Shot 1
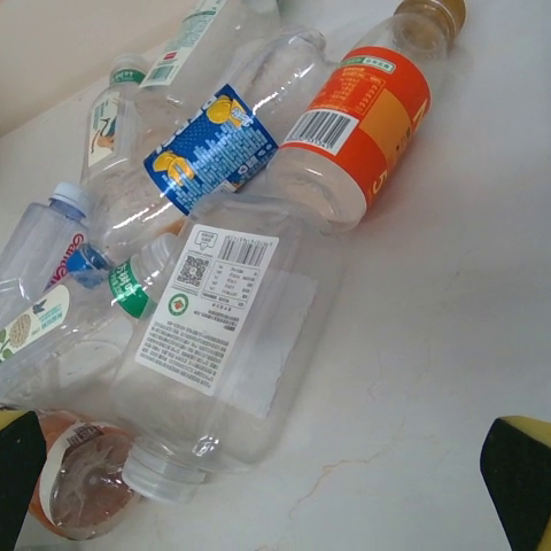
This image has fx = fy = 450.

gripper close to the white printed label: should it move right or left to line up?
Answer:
left
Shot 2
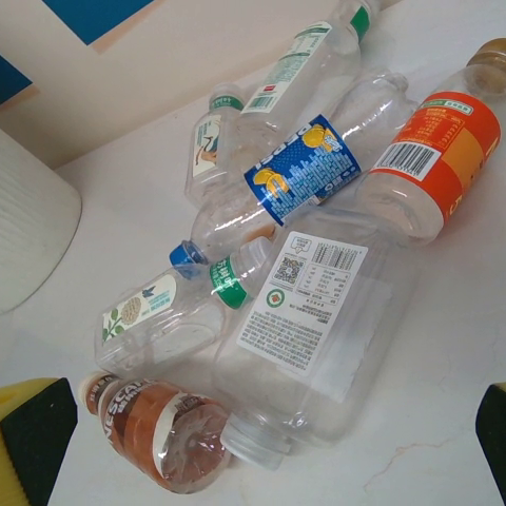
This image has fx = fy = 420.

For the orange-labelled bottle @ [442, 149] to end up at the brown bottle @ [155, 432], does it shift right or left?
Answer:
left
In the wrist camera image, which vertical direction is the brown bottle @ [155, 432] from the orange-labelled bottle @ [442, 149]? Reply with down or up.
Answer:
down
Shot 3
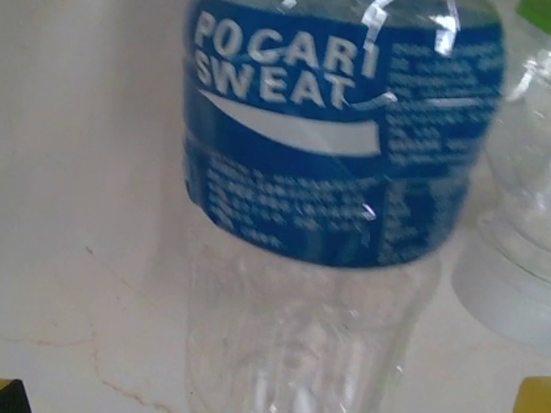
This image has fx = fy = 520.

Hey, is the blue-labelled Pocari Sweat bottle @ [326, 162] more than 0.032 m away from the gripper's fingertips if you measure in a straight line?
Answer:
yes
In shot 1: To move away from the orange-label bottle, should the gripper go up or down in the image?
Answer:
down
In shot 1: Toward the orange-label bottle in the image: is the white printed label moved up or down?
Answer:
up
